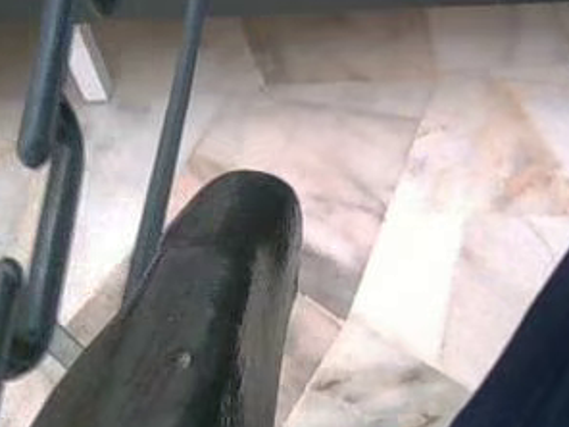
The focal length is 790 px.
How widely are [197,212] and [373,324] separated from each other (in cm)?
90.0

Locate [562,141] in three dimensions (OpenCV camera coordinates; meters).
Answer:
(0.413, -0.105, 1.124)

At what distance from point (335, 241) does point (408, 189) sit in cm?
13.4

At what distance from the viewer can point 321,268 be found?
104.1 centimetres

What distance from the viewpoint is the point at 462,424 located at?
18.4cm

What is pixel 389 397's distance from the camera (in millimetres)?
905

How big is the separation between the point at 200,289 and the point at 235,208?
0.016m

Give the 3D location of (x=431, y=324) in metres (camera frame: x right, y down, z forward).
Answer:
(0.180, 0.135, 0.958)

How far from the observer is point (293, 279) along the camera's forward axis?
111 millimetres

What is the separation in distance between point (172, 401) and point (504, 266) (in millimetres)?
979

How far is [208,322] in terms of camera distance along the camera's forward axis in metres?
0.069

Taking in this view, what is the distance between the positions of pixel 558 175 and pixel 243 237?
107.9 centimetres

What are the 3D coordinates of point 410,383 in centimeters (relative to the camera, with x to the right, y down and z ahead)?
(14.6, 19.5, 91.1)

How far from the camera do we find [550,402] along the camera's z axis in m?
0.179

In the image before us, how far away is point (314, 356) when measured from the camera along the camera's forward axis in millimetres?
955

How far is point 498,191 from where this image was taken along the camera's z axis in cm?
108.1

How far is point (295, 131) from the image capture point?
1.222 m
